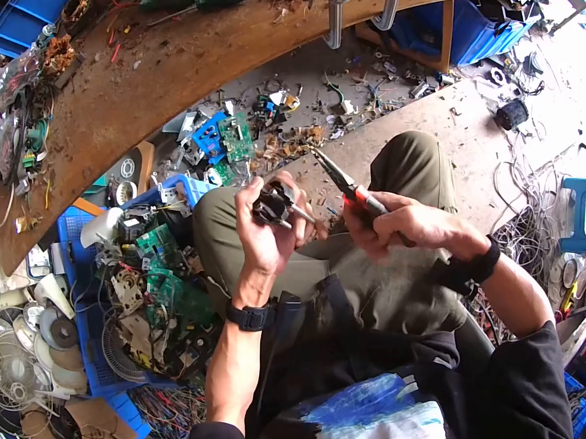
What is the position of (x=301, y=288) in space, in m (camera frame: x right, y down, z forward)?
(0.015, 0.114, 0.433)

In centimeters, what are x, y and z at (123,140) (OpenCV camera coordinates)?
(-23.4, -11.3, 30.4)

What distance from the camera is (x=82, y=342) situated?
746 millimetres

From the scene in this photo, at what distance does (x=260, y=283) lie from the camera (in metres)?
0.32

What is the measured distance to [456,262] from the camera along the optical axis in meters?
0.32

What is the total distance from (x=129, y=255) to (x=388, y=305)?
2.077 ft

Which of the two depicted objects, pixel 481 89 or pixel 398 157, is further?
pixel 481 89

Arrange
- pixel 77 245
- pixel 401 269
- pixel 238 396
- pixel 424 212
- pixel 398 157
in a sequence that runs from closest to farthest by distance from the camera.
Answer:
1. pixel 424 212
2. pixel 238 396
3. pixel 401 269
4. pixel 398 157
5. pixel 77 245

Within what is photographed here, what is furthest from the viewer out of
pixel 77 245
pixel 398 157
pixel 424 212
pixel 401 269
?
pixel 77 245

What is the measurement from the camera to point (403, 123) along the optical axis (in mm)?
914

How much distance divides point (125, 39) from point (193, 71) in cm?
18.0

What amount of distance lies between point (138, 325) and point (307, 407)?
45.9cm

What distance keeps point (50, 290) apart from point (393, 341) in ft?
3.79

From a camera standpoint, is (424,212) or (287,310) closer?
(424,212)

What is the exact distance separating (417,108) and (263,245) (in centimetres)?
94.5

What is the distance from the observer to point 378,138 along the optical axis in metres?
0.93

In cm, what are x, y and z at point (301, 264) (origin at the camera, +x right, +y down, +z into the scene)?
(1.5, 7.9, 45.8)

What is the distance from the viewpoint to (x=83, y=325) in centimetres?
77.2

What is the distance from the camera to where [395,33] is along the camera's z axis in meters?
0.83

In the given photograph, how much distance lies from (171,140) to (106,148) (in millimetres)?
816

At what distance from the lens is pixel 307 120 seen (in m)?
0.98

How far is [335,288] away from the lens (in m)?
0.42

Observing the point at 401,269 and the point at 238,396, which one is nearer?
the point at 238,396
